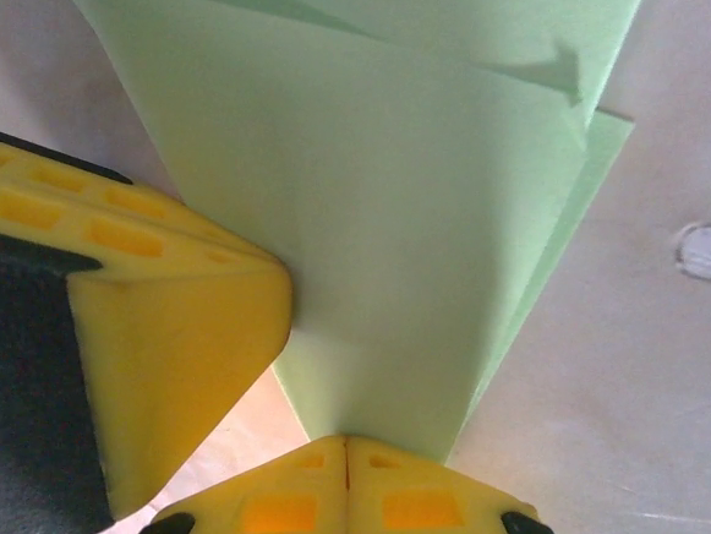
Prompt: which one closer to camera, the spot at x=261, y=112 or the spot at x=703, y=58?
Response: The spot at x=703, y=58.

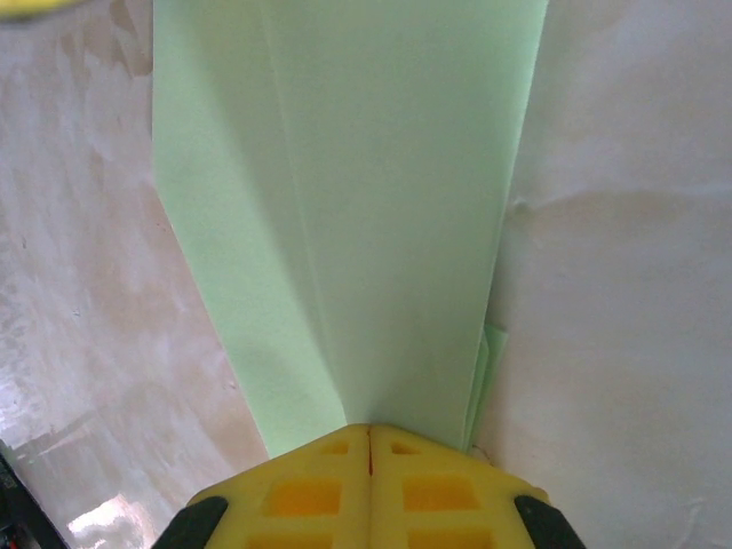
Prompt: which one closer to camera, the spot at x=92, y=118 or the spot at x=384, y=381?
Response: The spot at x=384, y=381.

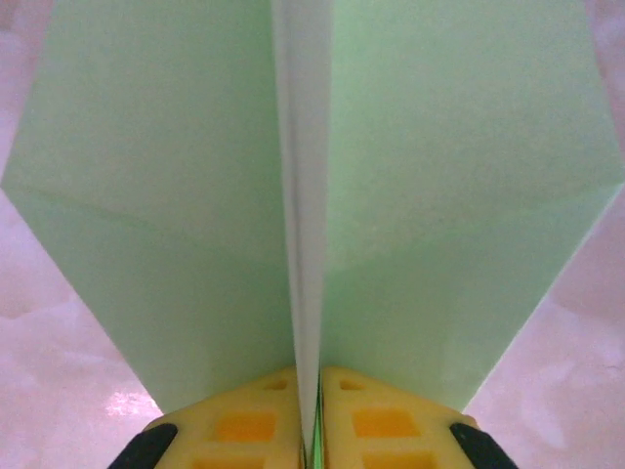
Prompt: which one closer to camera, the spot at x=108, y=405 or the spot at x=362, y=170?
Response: The spot at x=362, y=170.

